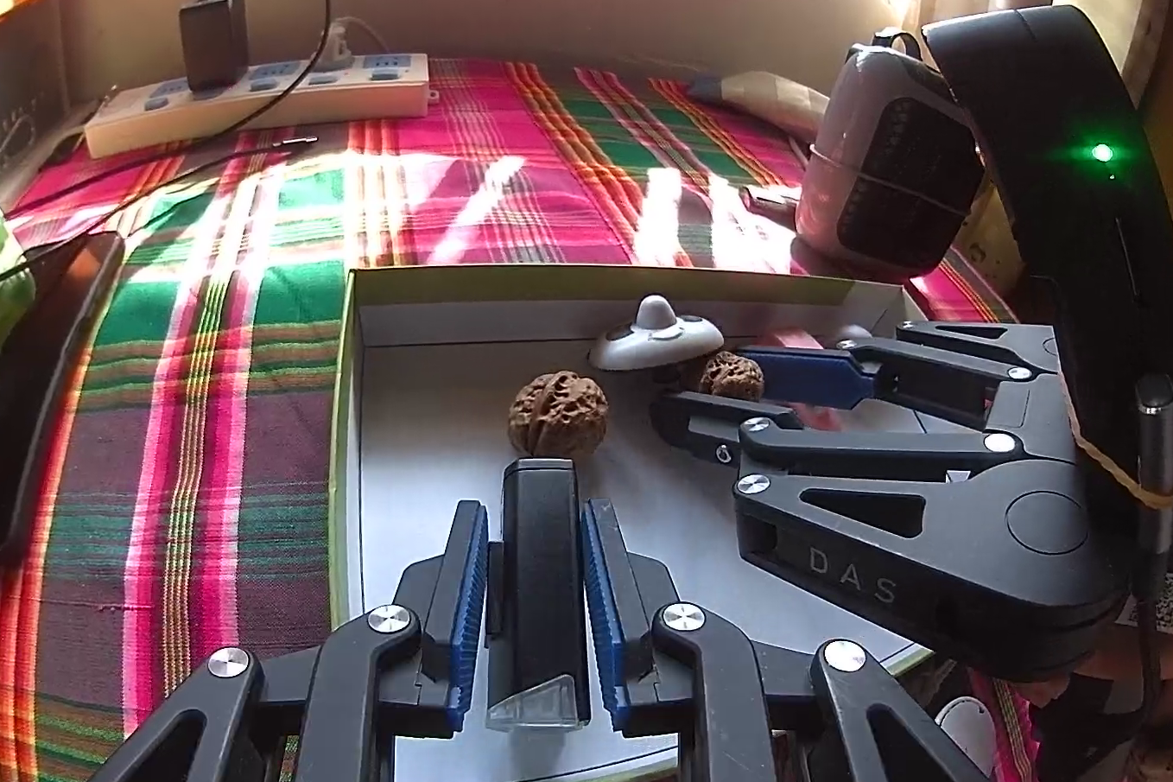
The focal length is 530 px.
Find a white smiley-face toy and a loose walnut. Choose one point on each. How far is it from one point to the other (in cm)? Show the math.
White smiley-face toy: pixel (655, 338), depth ~ 16.2 cm
Loose walnut: pixel (557, 416), depth ~ 14.7 cm
Offset in the image plane ~ 3.9 cm
Depth offset = 16.2 - 14.7 = 1.5 cm
Distance = sqrt(offset in the image plane**2 + depth offset**2) = sqrt(3.9**2 + 1.5**2) = 4.2 cm
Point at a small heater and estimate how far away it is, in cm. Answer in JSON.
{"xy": [888, 174], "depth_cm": 22.1}
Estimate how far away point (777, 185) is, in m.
0.334
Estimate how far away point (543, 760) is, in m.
0.106
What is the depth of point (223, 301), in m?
0.186
